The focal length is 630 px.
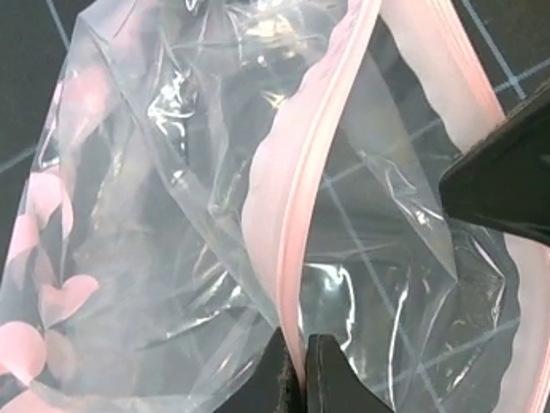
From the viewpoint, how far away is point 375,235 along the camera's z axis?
20.3 centimetres

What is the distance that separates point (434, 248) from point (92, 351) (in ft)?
0.389

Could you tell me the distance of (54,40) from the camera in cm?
40.3

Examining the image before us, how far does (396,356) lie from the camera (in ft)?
0.686

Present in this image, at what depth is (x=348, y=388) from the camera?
105mm

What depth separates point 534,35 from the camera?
320mm

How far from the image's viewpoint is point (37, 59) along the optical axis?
15.91 inches

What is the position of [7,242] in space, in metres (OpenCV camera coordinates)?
(-0.159, 0.022, 0.383)

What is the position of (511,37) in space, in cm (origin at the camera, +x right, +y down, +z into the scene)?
(12.2, -8.7, 32.3)

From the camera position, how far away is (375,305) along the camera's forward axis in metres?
0.208

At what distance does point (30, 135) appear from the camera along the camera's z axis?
1.288 ft

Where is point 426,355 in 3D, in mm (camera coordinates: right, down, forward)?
(52, 51, 209)

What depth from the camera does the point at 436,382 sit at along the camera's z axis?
0.681 ft
